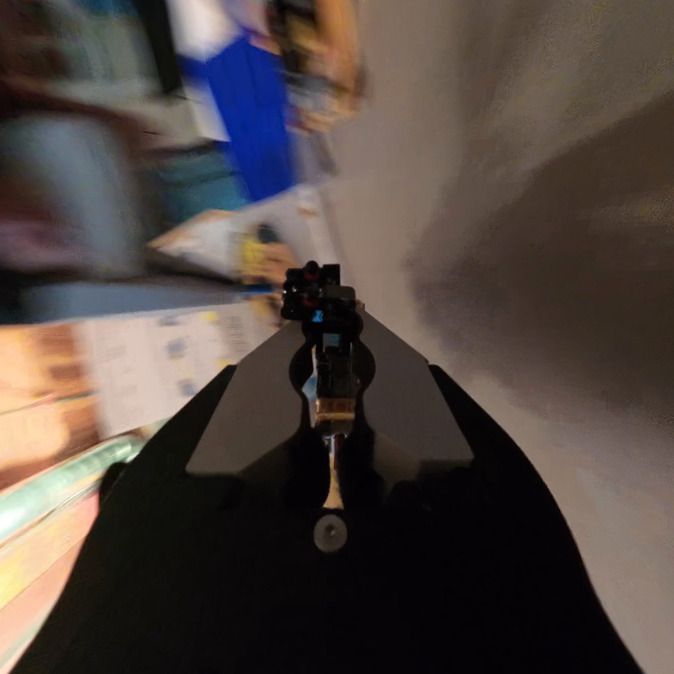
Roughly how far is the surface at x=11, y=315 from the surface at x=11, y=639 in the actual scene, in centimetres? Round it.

285 cm.

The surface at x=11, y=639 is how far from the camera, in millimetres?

1582 mm.

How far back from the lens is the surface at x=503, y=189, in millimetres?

86 mm.

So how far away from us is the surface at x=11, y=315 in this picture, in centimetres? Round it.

8 cm.

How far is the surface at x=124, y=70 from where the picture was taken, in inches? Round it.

152 in.

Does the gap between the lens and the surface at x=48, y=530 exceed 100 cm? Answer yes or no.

Yes.

